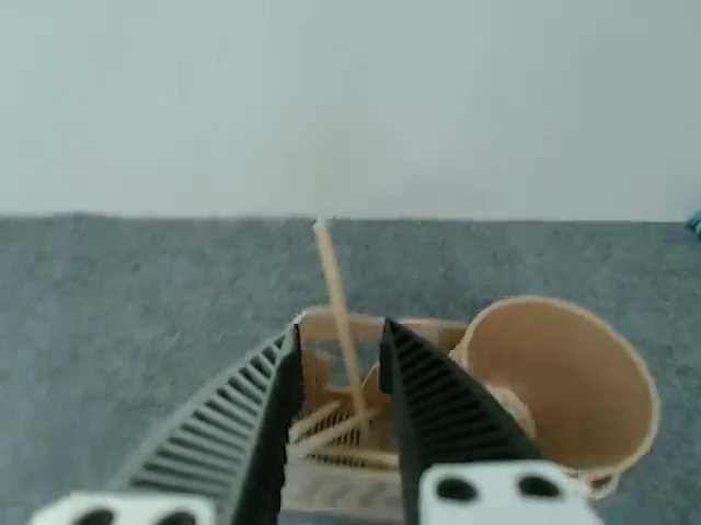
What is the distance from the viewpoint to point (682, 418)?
389 millimetres

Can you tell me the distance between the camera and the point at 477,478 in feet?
0.242

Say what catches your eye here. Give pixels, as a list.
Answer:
- upright chopstick [336, 296]

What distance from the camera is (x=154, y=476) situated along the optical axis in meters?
0.080

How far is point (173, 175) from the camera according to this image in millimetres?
392

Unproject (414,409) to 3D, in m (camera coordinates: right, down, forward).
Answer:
(0.014, 0.029, 0.095)

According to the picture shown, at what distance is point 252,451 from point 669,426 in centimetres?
41.2

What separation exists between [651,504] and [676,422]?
0.222ft

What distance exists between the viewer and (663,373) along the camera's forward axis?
0.398 metres

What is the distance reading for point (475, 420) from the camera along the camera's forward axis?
0.296 ft

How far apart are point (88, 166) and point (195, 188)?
0.080 m

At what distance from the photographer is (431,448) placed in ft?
0.280

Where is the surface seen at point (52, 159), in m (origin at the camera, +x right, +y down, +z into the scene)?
(-0.218, -0.075, 0.376)

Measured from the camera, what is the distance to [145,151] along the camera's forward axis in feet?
1.270
